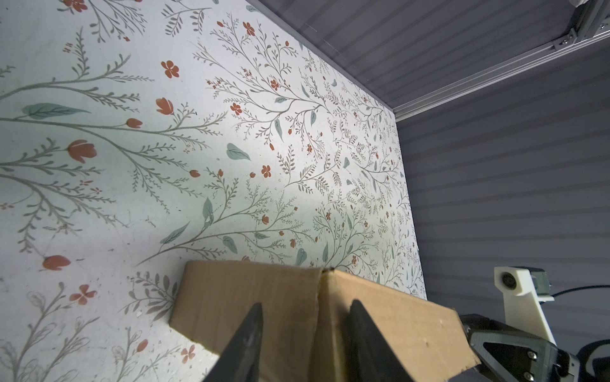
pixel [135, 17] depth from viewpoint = 20 cm
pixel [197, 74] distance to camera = 24 cm
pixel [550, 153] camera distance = 57 cm
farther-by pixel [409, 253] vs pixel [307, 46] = 23 cm
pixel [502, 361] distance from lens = 26 cm
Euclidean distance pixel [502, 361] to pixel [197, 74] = 48 cm
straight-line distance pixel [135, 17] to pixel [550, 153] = 90 cm
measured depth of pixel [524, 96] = 61 cm
